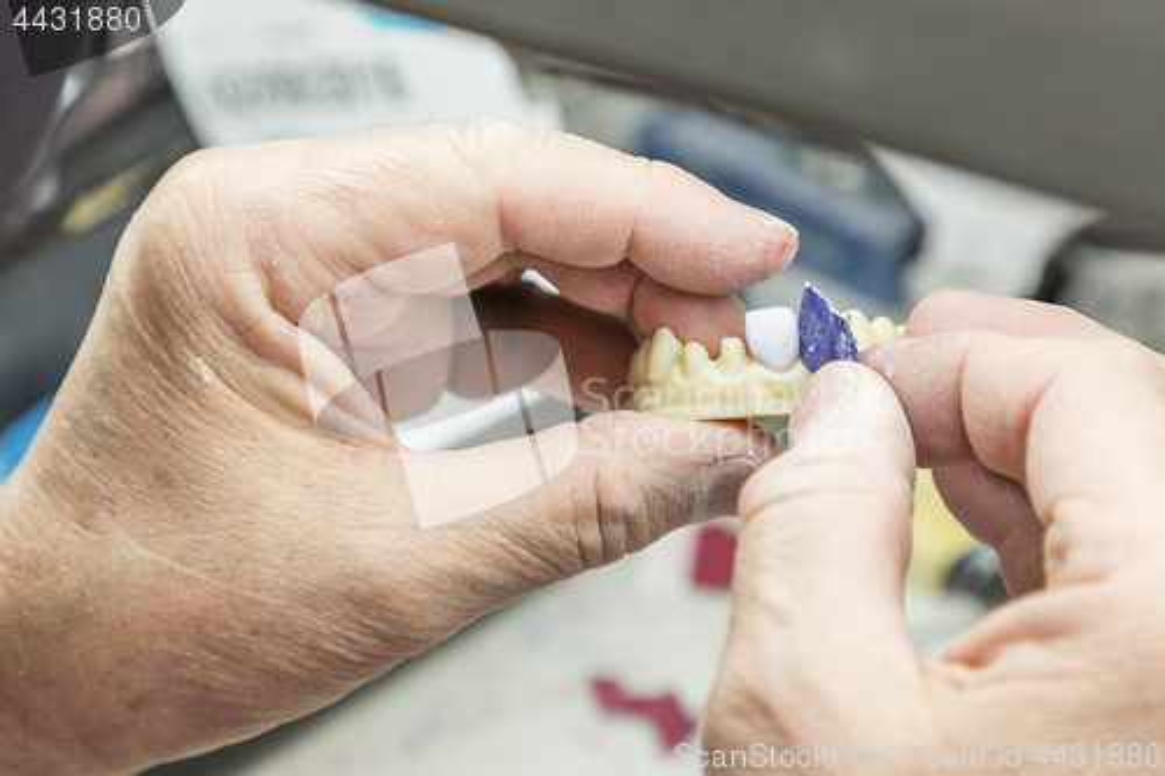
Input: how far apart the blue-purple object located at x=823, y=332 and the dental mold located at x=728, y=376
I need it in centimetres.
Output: 1.7 centimetres
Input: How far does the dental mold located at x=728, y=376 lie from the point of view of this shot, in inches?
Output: 7.2 inches
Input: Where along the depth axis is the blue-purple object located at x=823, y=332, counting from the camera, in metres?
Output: 0.171 metres
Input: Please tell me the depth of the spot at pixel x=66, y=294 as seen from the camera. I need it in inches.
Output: 10.6 inches
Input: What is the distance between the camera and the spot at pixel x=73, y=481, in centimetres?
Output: 17.6 centimetres
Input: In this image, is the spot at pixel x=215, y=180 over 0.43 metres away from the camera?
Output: no
